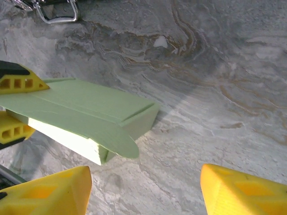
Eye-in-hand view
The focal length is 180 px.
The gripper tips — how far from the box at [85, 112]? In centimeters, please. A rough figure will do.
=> 9 cm
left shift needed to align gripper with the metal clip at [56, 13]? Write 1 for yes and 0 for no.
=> 1
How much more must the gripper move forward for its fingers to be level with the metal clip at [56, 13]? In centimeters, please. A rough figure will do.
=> 34 cm
